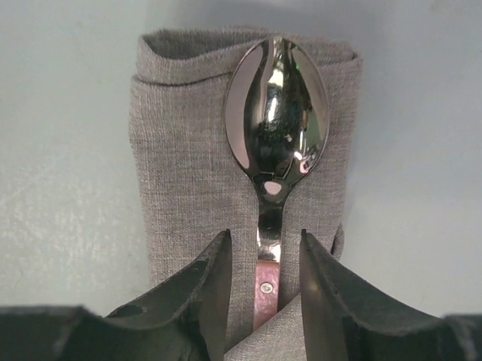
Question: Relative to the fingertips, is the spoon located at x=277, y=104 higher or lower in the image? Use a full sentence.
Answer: The spoon located at x=277, y=104 is higher in the image.

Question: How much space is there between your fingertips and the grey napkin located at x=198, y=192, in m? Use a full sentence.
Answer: The gap between the jaw tips and the grey napkin located at x=198, y=192 is about 0.034 m.

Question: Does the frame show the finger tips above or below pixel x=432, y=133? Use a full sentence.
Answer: In the frame, the finger tips are below pixel x=432, y=133.

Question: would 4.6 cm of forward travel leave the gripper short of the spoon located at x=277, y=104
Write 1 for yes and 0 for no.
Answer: 0

